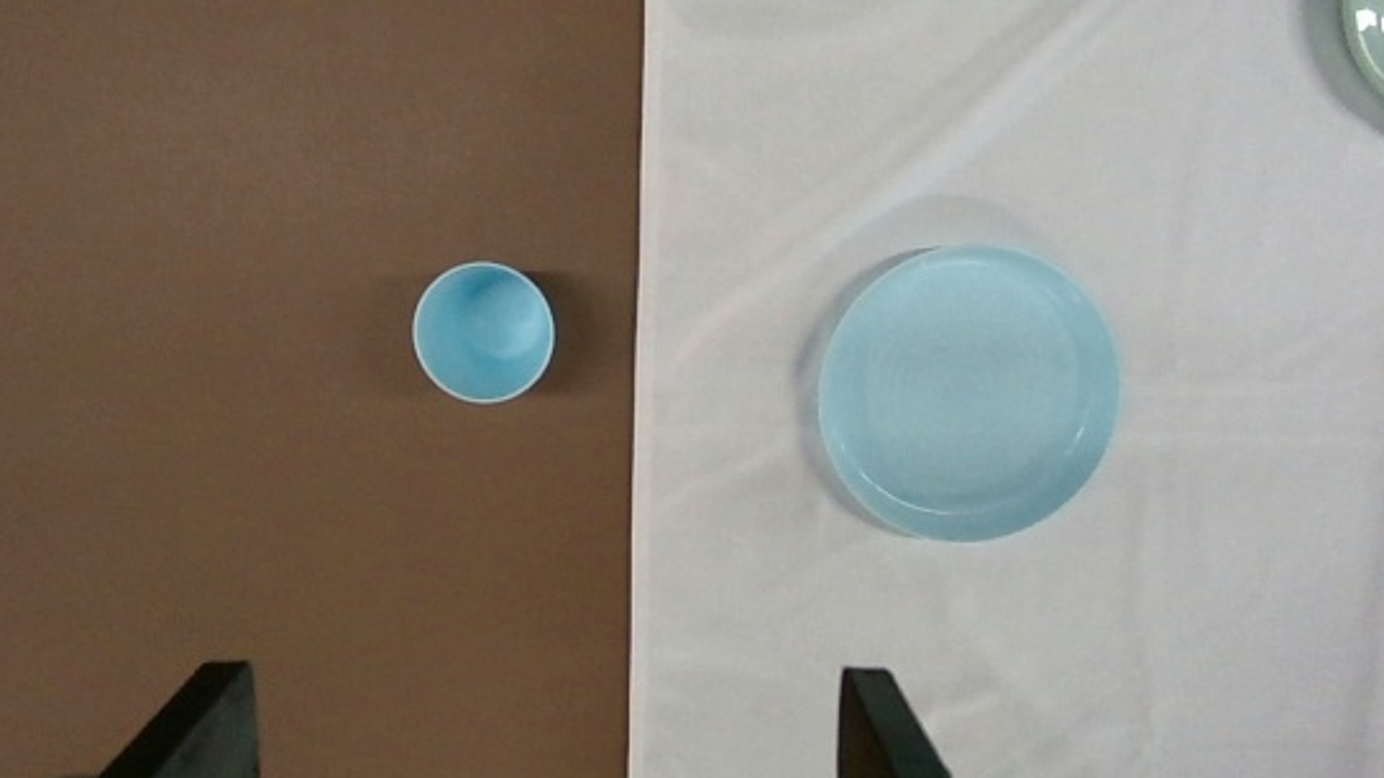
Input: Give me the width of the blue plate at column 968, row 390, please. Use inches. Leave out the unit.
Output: 7.4
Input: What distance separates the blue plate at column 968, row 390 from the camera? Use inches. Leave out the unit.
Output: 24.4
